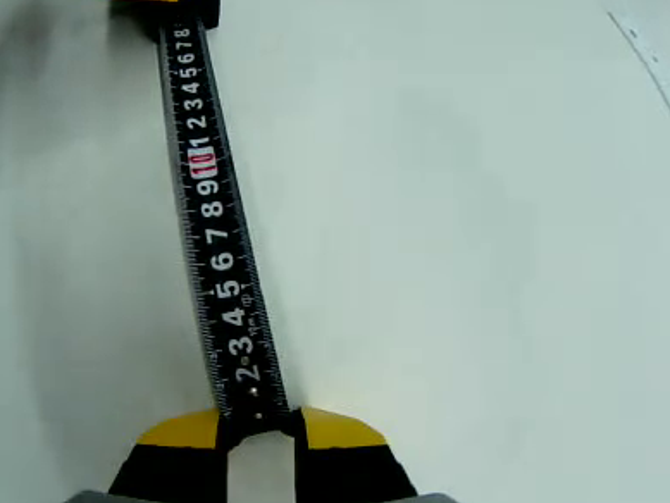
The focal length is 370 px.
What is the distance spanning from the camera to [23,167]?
0.420 feet

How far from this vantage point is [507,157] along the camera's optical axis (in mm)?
163

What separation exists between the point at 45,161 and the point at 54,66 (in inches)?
2.64

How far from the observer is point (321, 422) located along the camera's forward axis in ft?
0.32

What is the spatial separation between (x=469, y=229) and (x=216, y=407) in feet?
0.41

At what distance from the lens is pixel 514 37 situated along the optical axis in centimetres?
18.8

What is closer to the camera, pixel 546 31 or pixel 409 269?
pixel 409 269

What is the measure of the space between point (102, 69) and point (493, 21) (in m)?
0.24

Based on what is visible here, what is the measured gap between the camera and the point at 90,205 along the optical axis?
130mm

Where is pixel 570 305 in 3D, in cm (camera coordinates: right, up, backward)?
(11.9, -2.7, -15.2)

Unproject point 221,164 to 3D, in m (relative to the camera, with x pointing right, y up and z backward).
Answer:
(-0.042, 0.032, -0.128)

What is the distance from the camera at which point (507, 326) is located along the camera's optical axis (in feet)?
0.48

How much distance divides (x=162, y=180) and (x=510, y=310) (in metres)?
0.16

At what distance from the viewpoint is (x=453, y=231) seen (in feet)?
0.49

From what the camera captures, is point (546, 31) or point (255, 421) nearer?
point (255, 421)

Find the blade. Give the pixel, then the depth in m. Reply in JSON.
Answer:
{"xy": [217, 245], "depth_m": 0.121}

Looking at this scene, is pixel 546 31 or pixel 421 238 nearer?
pixel 421 238

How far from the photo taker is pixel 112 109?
5.54 inches
